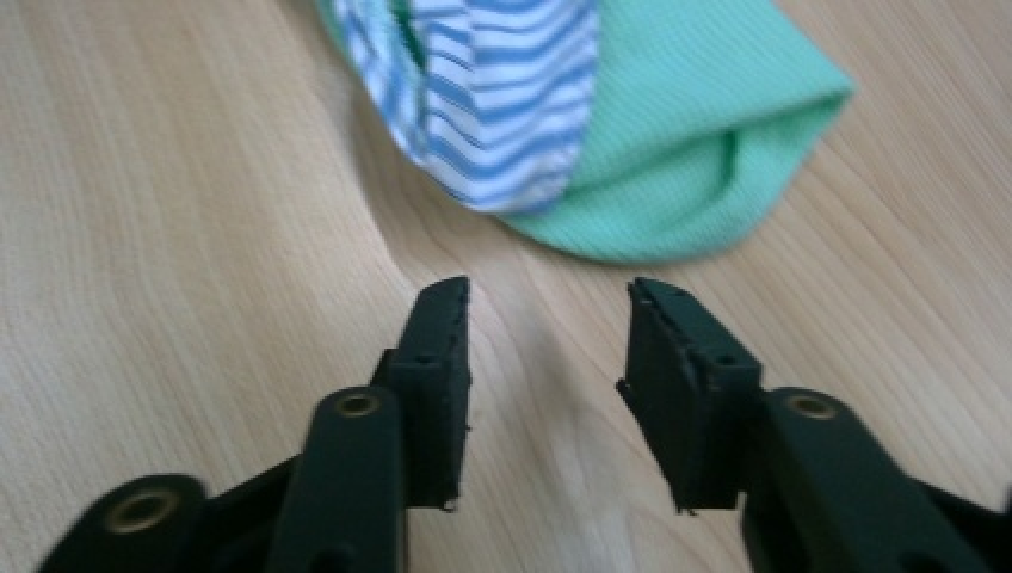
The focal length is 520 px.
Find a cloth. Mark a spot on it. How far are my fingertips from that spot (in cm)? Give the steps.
Where the fingertips would meet: at (546, 316), depth ≈ 11.2 cm
Cloth: at (621, 132), depth ≈ 14.5 cm
Ahead = object depth - fingertip depth = 14.5 - 11.2 = 3.3 cm
Right of the fingertips ≈ 2.4 cm
Down from the fingertips ≈ -4.9 cm
Straight-line distance = √(ahead² + right² + down²) = √(3.3² + 2.4² + (-4.9)²) = 6.4 cm
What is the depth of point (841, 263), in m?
0.162
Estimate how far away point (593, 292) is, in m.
0.143
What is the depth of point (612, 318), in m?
0.142
